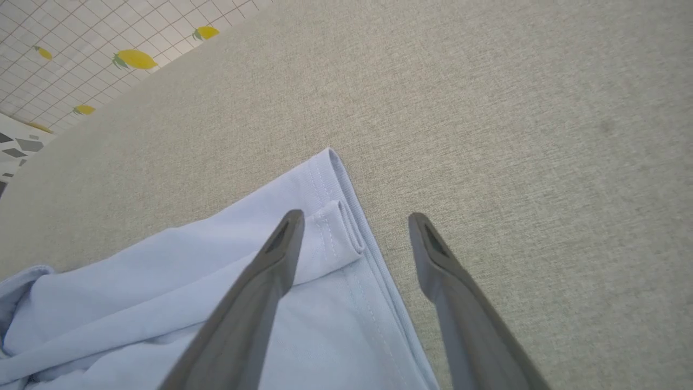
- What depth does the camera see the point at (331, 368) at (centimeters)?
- Depth: 14.8 cm.
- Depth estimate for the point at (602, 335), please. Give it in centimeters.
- I'd say 12.0 cm.
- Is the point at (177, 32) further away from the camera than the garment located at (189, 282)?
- yes
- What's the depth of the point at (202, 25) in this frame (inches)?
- Depth: 29.8 in.
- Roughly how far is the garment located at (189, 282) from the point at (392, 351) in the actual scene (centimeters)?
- Around 14.9 cm, point to point.
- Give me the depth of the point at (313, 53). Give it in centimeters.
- Depth: 24.4 cm.
